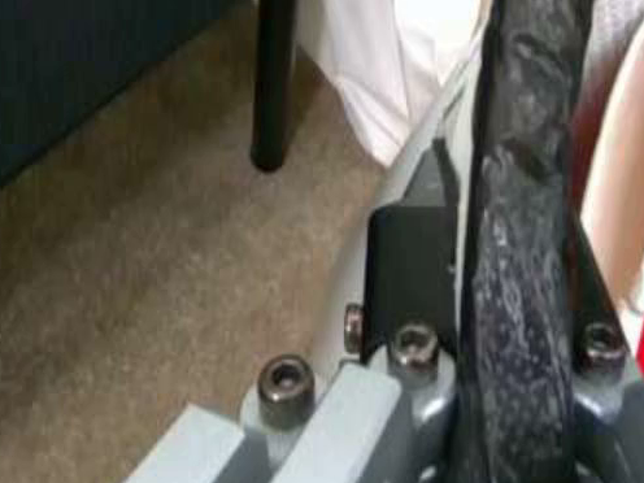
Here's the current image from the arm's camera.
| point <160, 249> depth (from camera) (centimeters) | 44.9 |
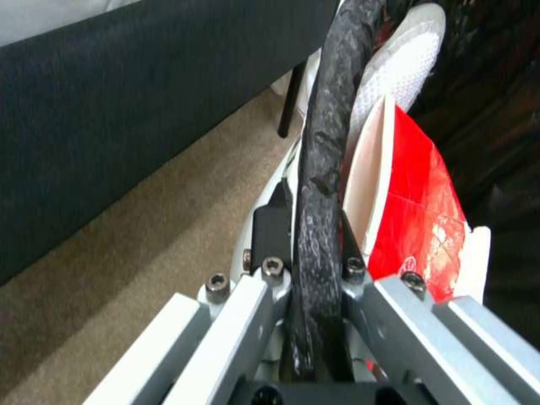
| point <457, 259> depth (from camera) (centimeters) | 17.7 |
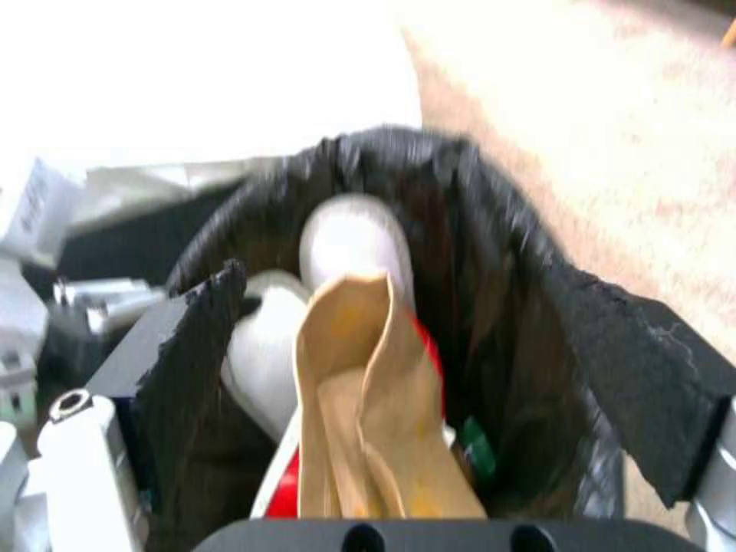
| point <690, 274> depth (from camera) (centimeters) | 70.2 |
